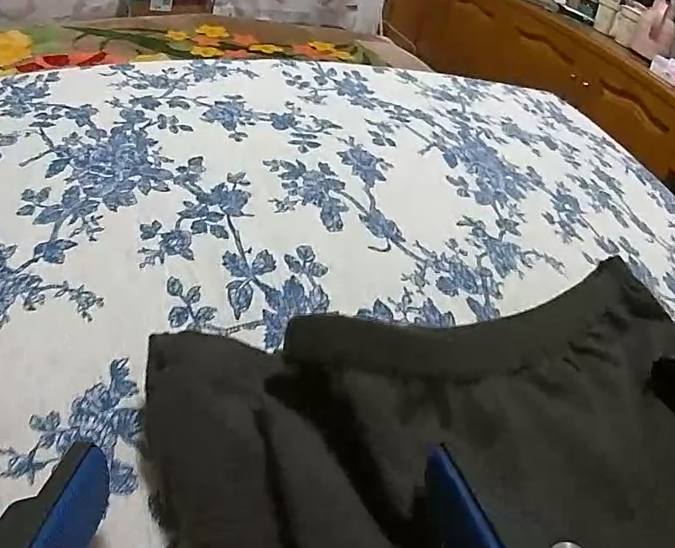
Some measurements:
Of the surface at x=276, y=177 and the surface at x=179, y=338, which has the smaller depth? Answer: I'd say the surface at x=179, y=338.
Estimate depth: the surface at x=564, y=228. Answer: Roughly 288 millimetres.
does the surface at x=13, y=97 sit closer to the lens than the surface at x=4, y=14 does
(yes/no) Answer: Yes
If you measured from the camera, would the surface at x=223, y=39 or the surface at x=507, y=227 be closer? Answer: Should be the surface at x=507, y=227.
